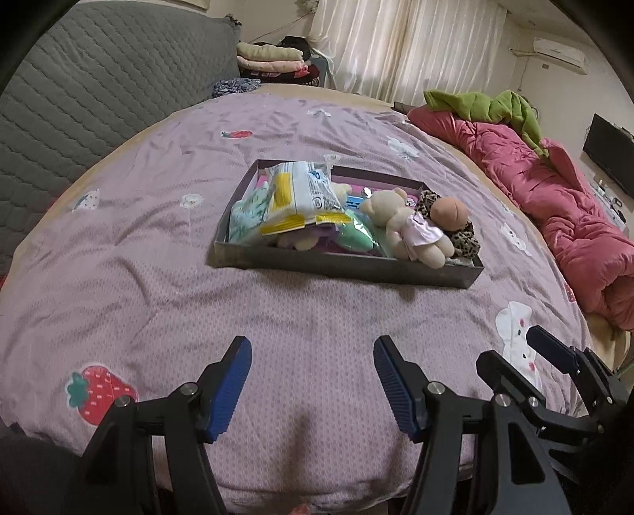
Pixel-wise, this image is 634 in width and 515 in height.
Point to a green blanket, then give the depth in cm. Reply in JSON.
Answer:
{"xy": [487, 107], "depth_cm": 67.9}

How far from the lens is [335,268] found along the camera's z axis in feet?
0.76

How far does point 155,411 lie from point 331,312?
0.18 meters

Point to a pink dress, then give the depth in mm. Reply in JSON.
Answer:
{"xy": [407, 228], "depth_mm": 225}

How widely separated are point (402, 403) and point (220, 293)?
0.18 m

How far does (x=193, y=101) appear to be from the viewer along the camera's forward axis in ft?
2.56

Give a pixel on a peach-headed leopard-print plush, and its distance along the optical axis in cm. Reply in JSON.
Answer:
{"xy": [451, 216], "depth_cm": 21.8}

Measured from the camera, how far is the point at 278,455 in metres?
0.14

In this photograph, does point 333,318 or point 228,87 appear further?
point 228,87

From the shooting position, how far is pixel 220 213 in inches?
11.41

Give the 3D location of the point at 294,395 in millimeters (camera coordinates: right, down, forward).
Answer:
(-15, 89, 167)

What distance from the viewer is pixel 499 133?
2.171 ft

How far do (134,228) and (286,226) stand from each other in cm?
21.8

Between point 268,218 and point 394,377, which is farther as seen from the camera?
point 268,218

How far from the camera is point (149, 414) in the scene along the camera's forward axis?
0.06 metres

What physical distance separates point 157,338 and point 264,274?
116 mm

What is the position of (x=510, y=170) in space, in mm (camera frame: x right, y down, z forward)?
(713, -390, 608)

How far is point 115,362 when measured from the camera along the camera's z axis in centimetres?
15.2

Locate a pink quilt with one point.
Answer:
[554,206]

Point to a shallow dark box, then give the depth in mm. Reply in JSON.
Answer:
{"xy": [344, 266], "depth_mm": 230}

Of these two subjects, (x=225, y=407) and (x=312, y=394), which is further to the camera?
(x=312, y=394)

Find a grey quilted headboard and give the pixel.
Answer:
(99, 99)

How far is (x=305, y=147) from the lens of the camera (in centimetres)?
46.6
